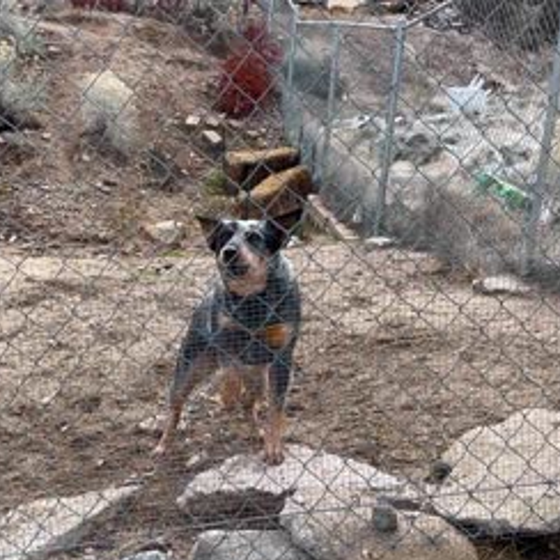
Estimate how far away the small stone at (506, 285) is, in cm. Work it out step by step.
Edge pixels: (472, 284), (532, 287)
Real span ≈ 32.7 cm
Span in the image = √((532 − 472)² + (287 − 284)²) = 60 px
Focal length ≈ 1070 px
Distance = focal length × real span ÷ span in the image = 1070 × 32.7 ÷ 60 = 583.1 cm
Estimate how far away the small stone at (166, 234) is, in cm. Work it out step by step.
Edge pixels: (141, 229), (186, 229)
Real span ≈ 34.9 cm
Span in the image = 186 − 141 = 45 px
Distance = focal length × real span ÷ span in the image = 1070 × 34.9 ÷ 45 = 829.8 cm
